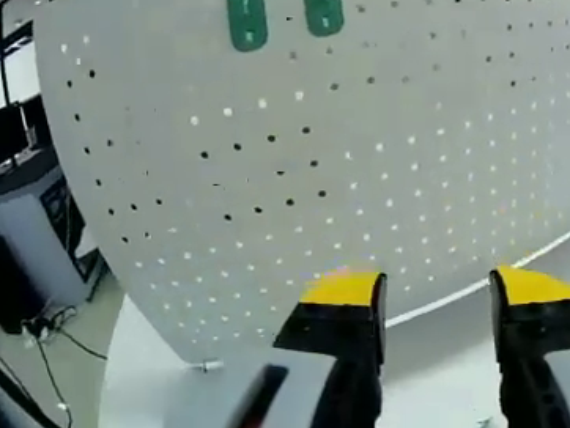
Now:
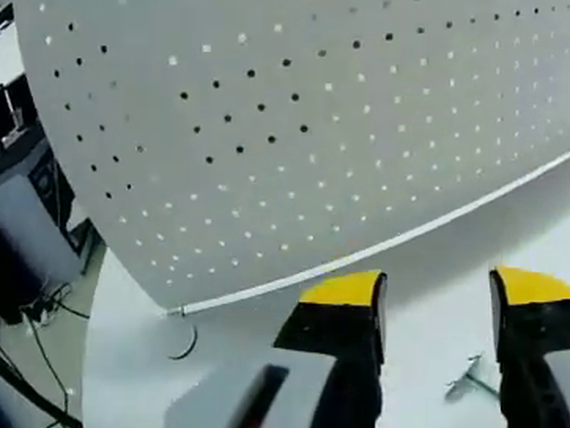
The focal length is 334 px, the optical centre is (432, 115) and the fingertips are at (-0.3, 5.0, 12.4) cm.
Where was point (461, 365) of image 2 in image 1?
out of view
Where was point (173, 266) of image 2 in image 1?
[187, 312]
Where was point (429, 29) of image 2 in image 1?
[445, 111]
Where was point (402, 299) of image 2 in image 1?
[409, 369]
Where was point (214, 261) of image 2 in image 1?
[229, 311]
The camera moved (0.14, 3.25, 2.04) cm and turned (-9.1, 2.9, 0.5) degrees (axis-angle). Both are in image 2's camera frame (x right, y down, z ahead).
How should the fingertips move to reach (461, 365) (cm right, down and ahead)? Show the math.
In image 1: out of view, so can't triangulate
Depth: about 19.7 cm
Right of the camera: about 2.2 cm
Down from the camera: about 18.7 cm
Offset = (right, down, depth) - fingertips = (2.2, 18.7, 19.7) - (-0.3, 5.0, 12.4) = (2.5, 13.7, 7.3) cm
Between the fingers? no
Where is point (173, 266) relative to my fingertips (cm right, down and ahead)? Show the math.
In image 1: (187, 312)
Lens distortion: too large to triangulate
Depth: about 20.7 cm
Right of the camera: about -23.0 cm
Down from the camera: about 13.5 cm
Offset = (right, down, depth) - fingertips = (-23.0, 13.5, 20.7) - (-0.3, 5.0, 12.4) = (-22.7, 8.5, 8.3) cm
Between the fingers? no
